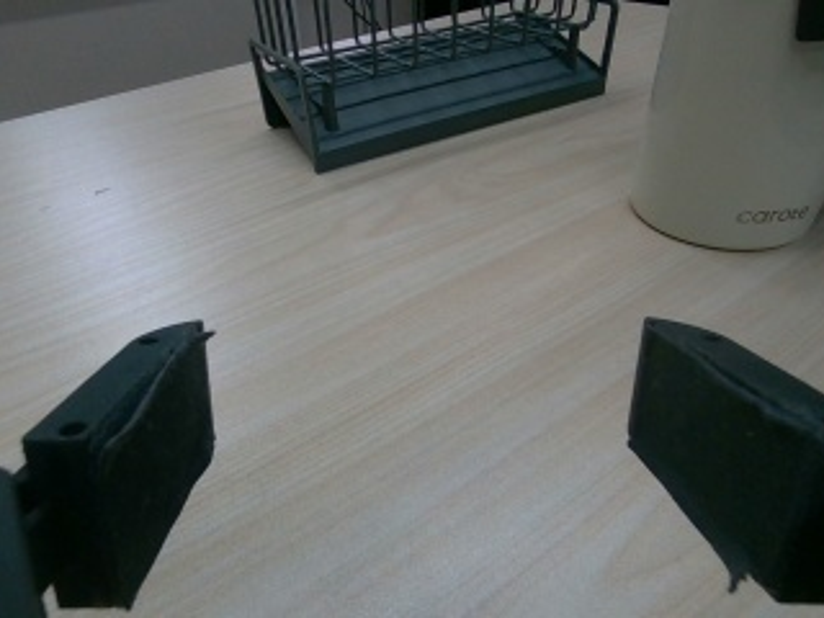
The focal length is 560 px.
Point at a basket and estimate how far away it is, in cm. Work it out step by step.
Location: (431, 70)
Edge pixels: (261, 86), (603, 86)
Size in pixels = 603 - 261 = 342 px
Physical size ≈ 25.5 cm
Distance from the camera = focal length * physical size / size in pixels = 560 * 25.5 / 342 = 41.8 cm
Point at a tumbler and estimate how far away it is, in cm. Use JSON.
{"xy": [755, 127], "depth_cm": 23.0}
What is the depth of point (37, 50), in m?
1.371
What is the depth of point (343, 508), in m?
0.168
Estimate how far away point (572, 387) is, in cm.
20.1
